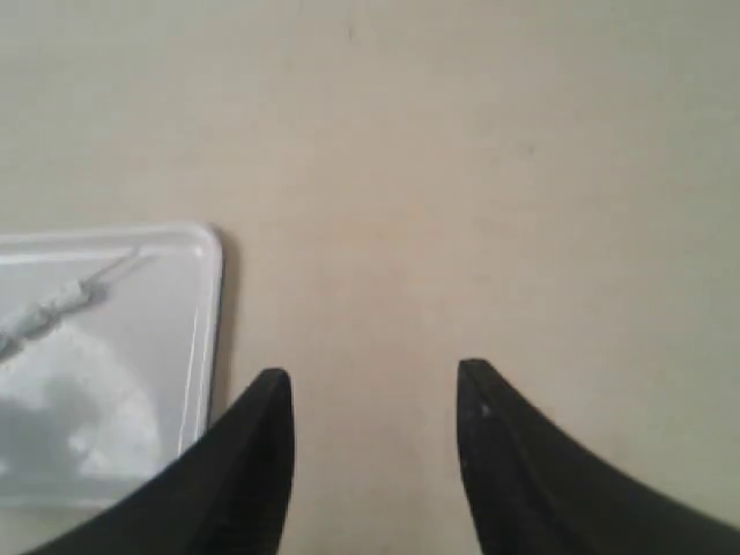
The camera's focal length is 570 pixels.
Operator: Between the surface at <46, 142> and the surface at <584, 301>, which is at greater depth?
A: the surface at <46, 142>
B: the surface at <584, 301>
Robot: A
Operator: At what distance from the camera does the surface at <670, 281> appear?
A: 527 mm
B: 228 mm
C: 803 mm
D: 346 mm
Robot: D
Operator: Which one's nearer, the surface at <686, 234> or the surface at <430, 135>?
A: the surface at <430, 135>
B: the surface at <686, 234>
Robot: B
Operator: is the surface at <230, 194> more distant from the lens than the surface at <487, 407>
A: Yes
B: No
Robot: A
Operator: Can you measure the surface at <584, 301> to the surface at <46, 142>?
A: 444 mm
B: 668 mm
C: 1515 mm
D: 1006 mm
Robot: A
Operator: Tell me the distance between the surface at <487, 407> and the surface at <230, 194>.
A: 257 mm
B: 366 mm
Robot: B
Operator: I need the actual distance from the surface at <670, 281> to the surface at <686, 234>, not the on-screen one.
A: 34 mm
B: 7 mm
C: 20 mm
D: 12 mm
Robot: A
